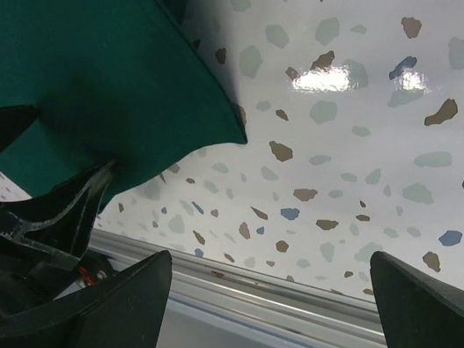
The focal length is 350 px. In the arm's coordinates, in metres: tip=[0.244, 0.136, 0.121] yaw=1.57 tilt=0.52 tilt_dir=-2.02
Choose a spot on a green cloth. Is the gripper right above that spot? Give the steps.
Green cloth: pixel (121, 88)
Where the gripper would land: (350, 149)
Error right in the image ≈ -0.148 m
Error up in the image ≈ 0.033 m
Image right, in the arm's axes = (cos(yaw), sin(yaw)) = (cos(1.57), sin(1.57)) = (0.001, 1.000)
Image up, in the arm's axes = (-sin(yaw), cos(yaw)) = (-1.000, 0.001)
Move = error right * image right + error up * image up = -0.148 * (0.001, 1.000) + 0.033 * (-1.000, 0.001) = (-0.033, -0.148) m
New position = tip + move = (0.244, 0.136) + (-0.033, -0.148) = (0.211, -0.012) m
Distance to move = sqrt((-0.033)^2 + (-0.148)^2) = 0.152 m
Lined up (within 0.02 m)? 0.152 >= 0.02, so no
